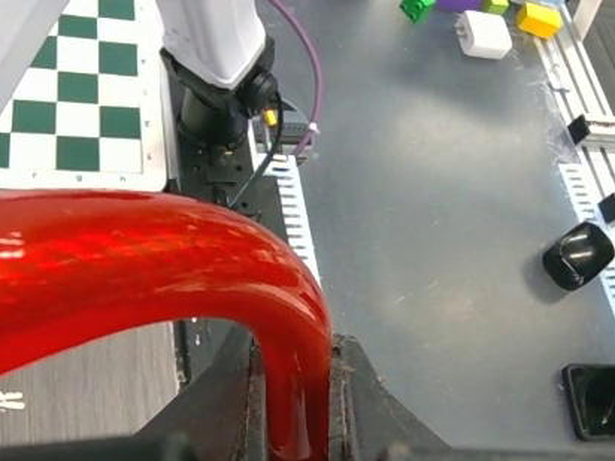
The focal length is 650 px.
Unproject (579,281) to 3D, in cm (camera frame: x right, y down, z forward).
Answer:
(28.7, 5.4, 67.0)

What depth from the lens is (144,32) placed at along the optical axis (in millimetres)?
677

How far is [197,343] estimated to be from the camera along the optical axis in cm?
54.1

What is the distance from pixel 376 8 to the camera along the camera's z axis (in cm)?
81.1

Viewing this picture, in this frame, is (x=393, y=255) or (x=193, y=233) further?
(x=393, y=255)

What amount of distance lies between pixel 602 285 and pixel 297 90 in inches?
15.80

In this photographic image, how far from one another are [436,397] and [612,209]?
34.0 cm

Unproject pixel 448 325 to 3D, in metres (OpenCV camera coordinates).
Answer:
(0.138, 0.093, 0.621)

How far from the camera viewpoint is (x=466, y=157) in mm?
737

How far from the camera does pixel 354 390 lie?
0.328ft

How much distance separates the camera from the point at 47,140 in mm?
585

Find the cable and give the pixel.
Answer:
(291, 352)

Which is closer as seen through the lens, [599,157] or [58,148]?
[58,148]

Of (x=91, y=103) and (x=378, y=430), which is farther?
(x=91, y=103)

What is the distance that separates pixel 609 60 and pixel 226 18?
2297 millimetres

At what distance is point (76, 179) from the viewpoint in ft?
1.89

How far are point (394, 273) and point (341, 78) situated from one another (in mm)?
242

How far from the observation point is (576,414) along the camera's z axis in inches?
23.96
